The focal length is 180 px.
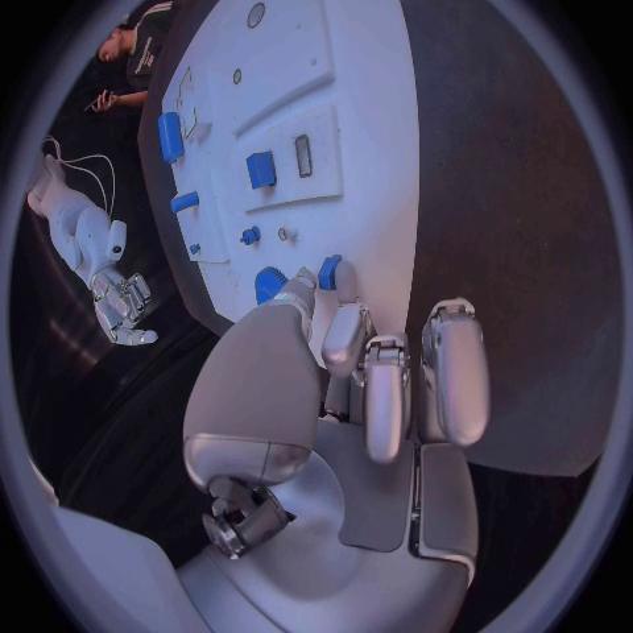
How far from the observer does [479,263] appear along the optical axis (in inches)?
3.62

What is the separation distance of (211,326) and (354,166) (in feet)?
1.53

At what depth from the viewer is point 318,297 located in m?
0.18

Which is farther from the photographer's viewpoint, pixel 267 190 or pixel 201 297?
pixel 201 297

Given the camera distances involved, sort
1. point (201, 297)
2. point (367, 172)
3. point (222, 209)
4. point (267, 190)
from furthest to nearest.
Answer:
point (201, 297) > point (222, 209) > point (267, 190) > point (367, 172)

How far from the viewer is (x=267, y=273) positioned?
0.625ft

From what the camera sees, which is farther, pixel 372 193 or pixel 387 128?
pixel 372 193

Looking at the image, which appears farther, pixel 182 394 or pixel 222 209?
pixel 182 394

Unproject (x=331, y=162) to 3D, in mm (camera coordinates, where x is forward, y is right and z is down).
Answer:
(107, 8, -86)

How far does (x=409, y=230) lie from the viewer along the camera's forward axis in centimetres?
10.9

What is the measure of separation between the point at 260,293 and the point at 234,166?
0.381 feet

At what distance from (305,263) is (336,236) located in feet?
0.14

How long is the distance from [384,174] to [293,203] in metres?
0.08

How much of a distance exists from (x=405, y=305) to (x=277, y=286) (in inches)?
4.89

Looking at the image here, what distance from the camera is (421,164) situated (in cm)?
8.6

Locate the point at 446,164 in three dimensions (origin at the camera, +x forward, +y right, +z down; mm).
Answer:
(78, 77, -75)

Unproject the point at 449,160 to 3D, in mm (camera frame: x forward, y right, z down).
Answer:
(76, 79, -77)

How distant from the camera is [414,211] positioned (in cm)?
10.2

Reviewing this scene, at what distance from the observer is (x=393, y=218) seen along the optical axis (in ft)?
0.36

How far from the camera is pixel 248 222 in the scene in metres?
0.18

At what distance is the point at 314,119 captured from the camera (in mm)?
97

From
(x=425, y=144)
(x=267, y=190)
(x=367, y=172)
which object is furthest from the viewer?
(x=267, y=190)

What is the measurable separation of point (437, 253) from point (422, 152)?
0.180 feet
